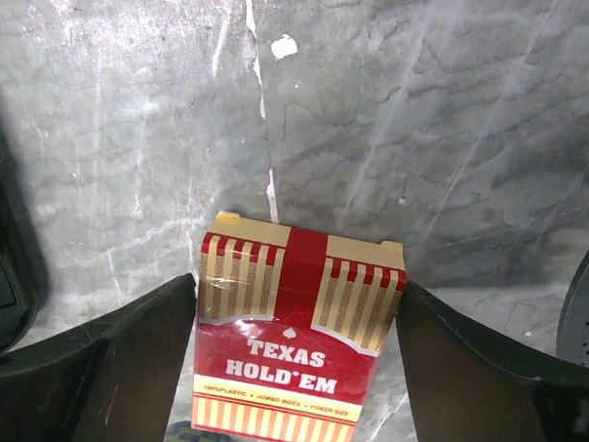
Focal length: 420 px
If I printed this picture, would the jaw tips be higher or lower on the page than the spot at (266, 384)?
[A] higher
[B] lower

[A]

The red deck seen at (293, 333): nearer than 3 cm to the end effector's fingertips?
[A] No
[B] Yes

[B]

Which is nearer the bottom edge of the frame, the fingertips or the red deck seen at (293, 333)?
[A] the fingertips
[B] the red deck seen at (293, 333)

[B]

